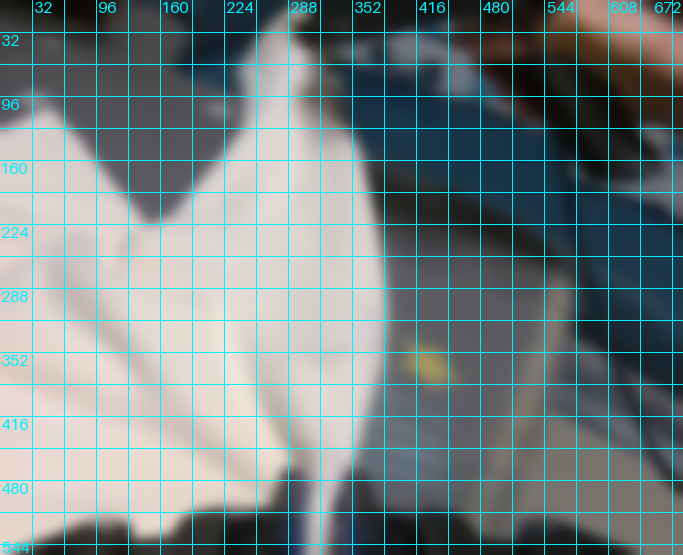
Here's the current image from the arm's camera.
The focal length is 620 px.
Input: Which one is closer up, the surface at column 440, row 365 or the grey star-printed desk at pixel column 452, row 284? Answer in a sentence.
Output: Depth-wise, of the surface at column 440, row 365 and the grey star-printed desk at pixel column 452, row 284, the nearer is the surface at column 440, row 365.
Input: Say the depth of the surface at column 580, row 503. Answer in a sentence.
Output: The surface at column 580, row 503 sits 1014 mm from the camera.
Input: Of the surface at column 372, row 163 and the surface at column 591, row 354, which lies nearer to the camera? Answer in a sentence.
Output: Out of the surface at column 372, row 163 and the surface at column 591, row 354, closest to the camera is the surface at column 372, row 163.
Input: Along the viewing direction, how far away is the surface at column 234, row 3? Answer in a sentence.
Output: The distance from the camera to the surface at column 234, row 3 is 1238 mm.
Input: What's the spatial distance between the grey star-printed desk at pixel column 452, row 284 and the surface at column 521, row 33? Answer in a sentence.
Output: The real-world distance between the grey star-printed desk at pixel column 452, row 284 and the surface at column 521, row 33 is approximately 133 mm.
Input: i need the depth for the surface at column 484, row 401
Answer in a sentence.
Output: From the viewpoint of this photo, the surface at column 484, row 401 is 258 mm away.
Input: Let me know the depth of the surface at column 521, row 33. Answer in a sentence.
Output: The scene depth at the surface at column 521, row 33 is 258 mm.
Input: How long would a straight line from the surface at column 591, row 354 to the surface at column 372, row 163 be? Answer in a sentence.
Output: The distance of the surface at column 591, row 354 from the surface at column 372, row 163 is about 898 mm.
